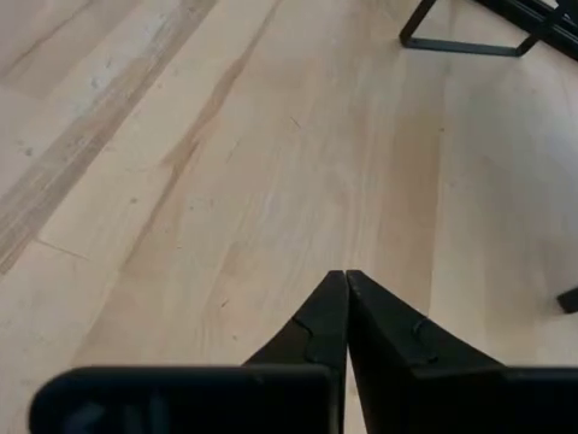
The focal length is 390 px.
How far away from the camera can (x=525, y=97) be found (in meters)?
0.457

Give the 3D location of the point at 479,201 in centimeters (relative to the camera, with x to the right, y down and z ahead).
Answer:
(16.8, -1.3, 33.5)

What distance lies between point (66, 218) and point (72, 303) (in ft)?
0.156

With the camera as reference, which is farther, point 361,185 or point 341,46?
point 341,46

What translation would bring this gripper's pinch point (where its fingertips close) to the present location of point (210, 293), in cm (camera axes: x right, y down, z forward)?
(-5.9, 2.3, 11.1)

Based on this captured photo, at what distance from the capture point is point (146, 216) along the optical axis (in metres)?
0.228

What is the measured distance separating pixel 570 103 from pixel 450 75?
202 millimetres

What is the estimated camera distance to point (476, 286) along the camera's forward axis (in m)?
0.287

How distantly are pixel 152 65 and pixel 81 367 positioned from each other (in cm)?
20.5

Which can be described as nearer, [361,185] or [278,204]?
[278,204]

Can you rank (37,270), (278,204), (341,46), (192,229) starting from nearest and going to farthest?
(37,270)
(192,229)
(278,204)
(341,46)

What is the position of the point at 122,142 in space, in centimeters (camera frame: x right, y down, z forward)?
(-10.4, -4.6, 24.6)

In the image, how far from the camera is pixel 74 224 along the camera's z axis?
0.698 feet

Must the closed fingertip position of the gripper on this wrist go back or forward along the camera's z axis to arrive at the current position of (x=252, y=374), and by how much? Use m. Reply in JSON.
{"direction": "back", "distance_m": 0.074}

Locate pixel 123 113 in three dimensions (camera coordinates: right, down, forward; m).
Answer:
(-0.107, -0.067, 0.257)

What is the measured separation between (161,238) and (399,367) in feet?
0.619

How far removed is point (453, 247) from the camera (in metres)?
0.298

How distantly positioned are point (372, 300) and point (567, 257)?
0.348 m

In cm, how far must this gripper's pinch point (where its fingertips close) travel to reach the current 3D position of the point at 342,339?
4.3

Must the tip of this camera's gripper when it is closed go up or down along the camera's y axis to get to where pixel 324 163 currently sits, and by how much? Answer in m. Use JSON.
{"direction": "up", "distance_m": 0.060}

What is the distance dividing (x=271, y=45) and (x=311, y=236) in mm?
185

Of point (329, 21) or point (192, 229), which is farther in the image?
point (329, 21)

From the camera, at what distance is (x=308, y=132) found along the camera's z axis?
12.03 inches

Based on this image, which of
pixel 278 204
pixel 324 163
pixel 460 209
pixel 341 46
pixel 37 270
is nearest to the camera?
pixel 37 270

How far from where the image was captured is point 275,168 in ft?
0.909

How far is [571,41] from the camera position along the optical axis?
0.549m

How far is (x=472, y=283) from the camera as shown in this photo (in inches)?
11.27
